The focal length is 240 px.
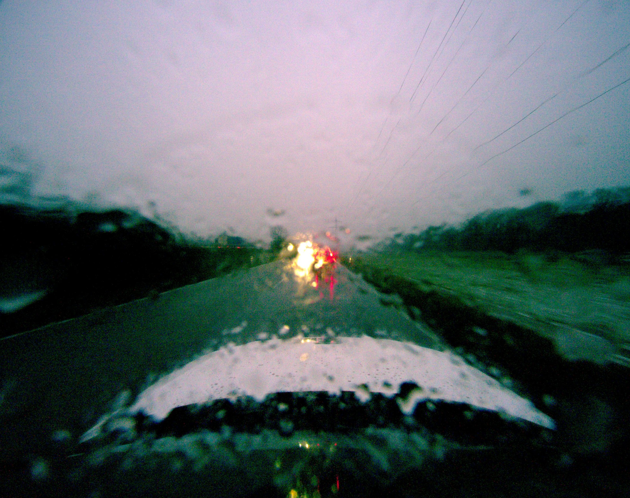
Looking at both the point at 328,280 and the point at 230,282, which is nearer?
the point at 230,282

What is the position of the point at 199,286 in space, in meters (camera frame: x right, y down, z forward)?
(-5.11, 1.65, 10.07)

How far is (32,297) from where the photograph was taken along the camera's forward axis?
8156 millimetres

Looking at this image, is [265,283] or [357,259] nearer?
[265,283]

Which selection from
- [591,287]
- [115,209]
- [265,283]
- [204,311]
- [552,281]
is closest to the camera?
[204,311]

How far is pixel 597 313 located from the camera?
1474 cm

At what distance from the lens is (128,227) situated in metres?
13.3

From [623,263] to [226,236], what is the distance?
8158cm

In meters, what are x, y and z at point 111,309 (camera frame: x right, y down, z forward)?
(-5.69, 1.68, 6.45)

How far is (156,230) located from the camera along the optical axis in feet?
47.8

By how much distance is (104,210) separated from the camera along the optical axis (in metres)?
12.4

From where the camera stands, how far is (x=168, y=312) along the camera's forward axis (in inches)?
235

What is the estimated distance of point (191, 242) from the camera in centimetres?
2004

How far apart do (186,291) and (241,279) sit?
3501 mm

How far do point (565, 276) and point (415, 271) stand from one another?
18462mm

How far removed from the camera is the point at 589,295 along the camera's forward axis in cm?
1906

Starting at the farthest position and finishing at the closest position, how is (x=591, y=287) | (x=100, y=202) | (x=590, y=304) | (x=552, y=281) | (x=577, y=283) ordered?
(x=552, y=281)
(x=577, y=283)
(x=591, y=287)
(x=590, y=304)
(x=100, y=202)

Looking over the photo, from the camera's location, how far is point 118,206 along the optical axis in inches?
606

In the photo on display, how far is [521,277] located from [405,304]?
110 feet

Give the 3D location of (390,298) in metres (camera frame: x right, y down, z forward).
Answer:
(2.23, 1.56, 7.37)

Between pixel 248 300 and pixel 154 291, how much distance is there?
185 inches

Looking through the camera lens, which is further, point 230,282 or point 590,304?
point 590,304

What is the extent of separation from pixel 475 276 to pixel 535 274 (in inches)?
339
